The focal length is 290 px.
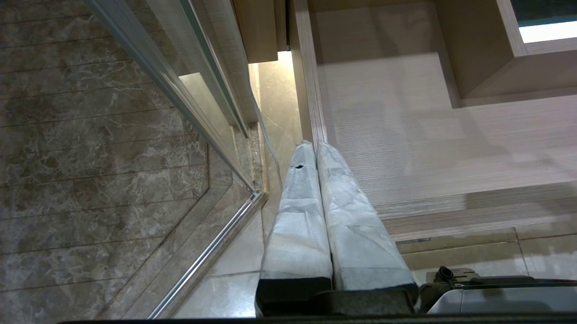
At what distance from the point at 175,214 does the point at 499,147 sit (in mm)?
620

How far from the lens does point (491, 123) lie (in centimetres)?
45.1

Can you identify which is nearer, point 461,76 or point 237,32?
point 237,32

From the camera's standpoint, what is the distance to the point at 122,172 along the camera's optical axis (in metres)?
0.667

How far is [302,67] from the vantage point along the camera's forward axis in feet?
1.150

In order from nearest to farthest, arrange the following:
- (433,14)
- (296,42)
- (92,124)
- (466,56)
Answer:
(296,42) → (466,56) → (433,14) → (92,124)

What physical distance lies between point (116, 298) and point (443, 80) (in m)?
0.740

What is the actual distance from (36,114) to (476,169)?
0.941m

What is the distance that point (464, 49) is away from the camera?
1.409 ft

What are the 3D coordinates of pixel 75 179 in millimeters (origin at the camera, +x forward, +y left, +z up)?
(664, 484, -18)

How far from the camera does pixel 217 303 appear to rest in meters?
0.616

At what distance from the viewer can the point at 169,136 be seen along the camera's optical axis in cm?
68.7

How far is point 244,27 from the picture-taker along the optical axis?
1.455 ft

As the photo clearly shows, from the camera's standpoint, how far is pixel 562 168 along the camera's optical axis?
434mm

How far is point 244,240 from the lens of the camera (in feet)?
2.118

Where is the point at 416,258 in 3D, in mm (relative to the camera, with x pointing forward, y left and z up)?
(634, -281, -192)

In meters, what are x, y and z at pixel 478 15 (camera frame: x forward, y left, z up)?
(0.391, -0.258, 0.212)

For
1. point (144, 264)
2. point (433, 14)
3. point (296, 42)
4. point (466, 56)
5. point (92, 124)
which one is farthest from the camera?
point (92, 124)

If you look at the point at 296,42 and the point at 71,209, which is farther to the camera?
the point at 71,209

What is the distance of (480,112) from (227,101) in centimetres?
40.7

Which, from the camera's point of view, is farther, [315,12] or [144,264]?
[144,264]

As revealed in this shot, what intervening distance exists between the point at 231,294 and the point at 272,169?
0.937ft

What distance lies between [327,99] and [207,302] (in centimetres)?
48.1
